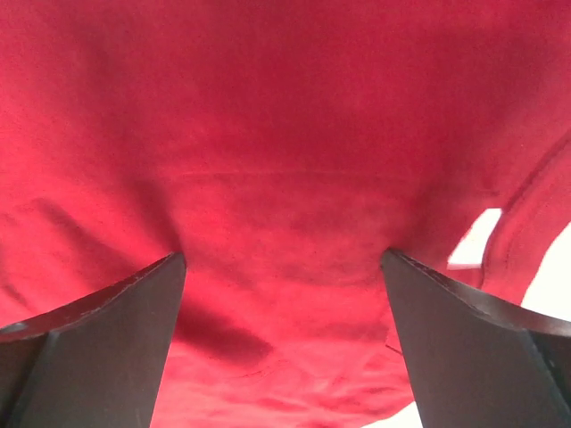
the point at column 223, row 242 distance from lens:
6 in
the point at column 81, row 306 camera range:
4 in
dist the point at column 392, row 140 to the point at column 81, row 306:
4 in
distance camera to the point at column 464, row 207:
5 in
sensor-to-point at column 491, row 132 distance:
4 in
